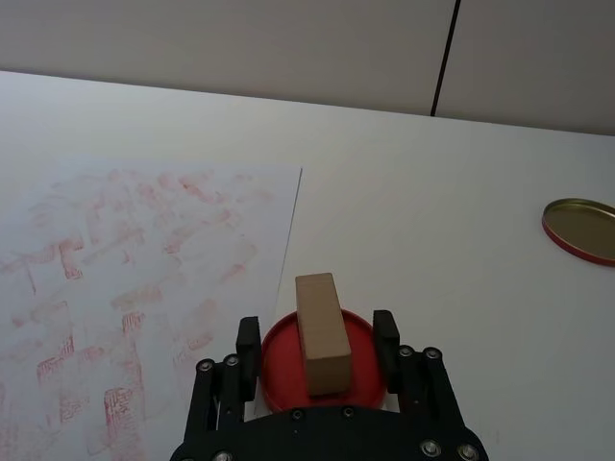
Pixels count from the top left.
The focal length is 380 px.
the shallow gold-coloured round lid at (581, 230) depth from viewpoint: 25.6 cm
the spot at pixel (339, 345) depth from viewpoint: 15.3 cm
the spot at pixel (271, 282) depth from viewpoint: 22.7 cm
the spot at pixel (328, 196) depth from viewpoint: 28.9 cm
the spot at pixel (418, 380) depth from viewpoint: 14.0 cm
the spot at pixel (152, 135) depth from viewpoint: 35.6 cm
